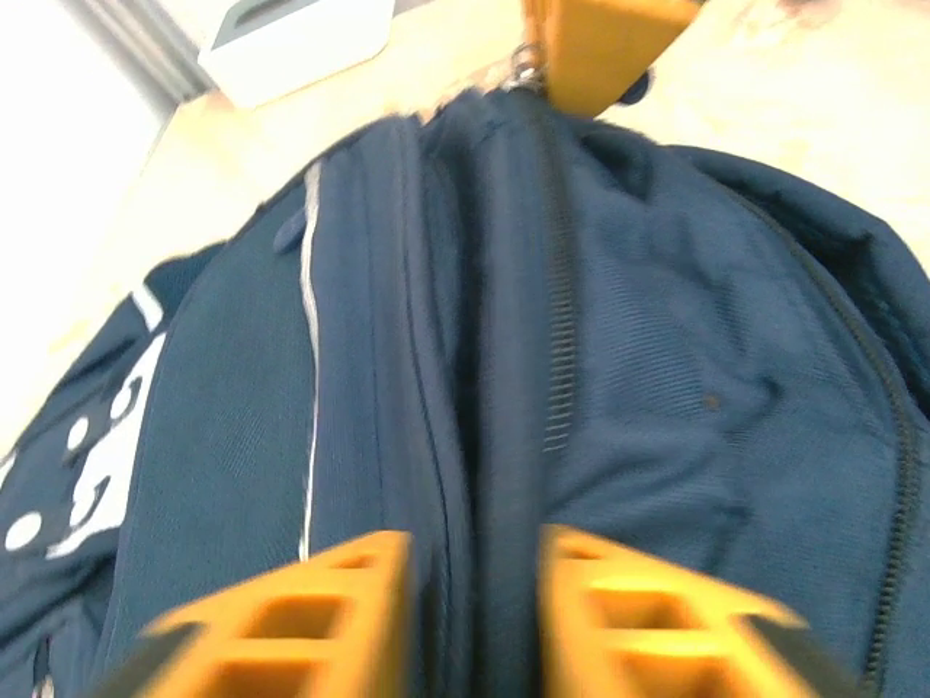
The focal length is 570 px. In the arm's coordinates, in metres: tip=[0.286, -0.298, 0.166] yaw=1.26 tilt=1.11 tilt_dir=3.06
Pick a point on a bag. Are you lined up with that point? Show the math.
Bag: pixel (512, 316)
Where the gripper would land if it went straight down: (463, 552)
Gap right in the image: about 0.014 m
Gap up in the image: about 0.039 m
Image right, in the arm's axes = (cos(yaw), sin(yaw)) = (cos(1.26), sin(1.26)) = (0.306, 0.952)
Image up, in the arm's axes = (-sin(yaw), cos(yaw)) = (-0.952, 0.306)
Move = gap right * image right + gap up * image up = 0.014 * (0.306, 0.952) + 0.039 * (-0.952, 0.306) = (-0.033, 0.025) m
New position = tip + move = (0.286, -0.298) + (-0.033, 0.025) = (0.253, -0.273) m
Distance to move = sqrt((-0.033)^2 + 0.025^2) = 0.041 m
Lined up (within 0.02 m)? 0.041 >= 0.02, so no
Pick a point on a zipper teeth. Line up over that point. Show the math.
Zipper teeth: pixel (908, 476)
Where the gripper would land if it went straight down: (463, 552)
Gap right in the image: about 0.083 m
Gap up in the image: about 0.026 m
Image right, in the arm's axes = (cos(yaw), sin(yaw)) = (cos(1.26), sin(1.26)) = (0.306, 0.952)
Image up, in the arm's axes = (-sin(yaw), cos(yaw)) = (-0.952, 0.306)
Move = gap right * image right + gap up * image up = 0.083 * (0.306, 0.952) + 0.026 * (-0.952, 0.306) = (0.001, 0.087) m
New position = tip + move = (0.286, -0.298) + (0.001, 0.087) = (0.287, -0.211) m
Distance to move = sqrt(0.001^2 + 0.087^2) = 0.087 m
Lined up before the move (within 0.02 m)? 0.087 >= 0.02, so no
